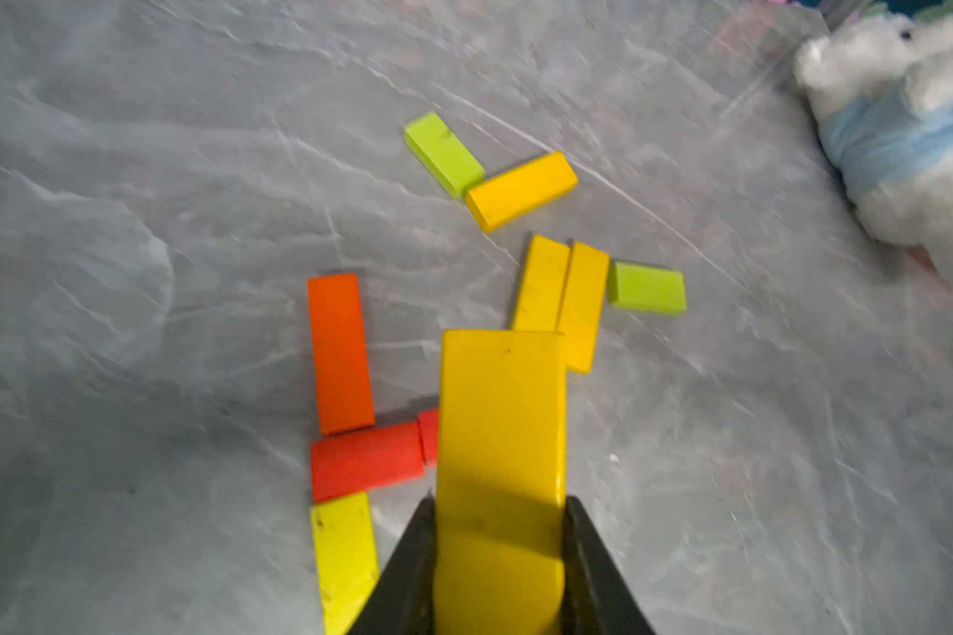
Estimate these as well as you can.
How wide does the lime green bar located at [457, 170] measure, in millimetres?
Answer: 33 mm
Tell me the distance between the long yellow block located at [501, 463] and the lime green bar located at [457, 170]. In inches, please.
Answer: 9 in
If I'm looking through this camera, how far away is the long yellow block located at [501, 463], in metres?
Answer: 0.08 m
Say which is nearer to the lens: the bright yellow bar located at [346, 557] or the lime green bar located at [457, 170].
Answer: the bright yellow bar
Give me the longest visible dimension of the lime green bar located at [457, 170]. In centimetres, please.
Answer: 6 cm
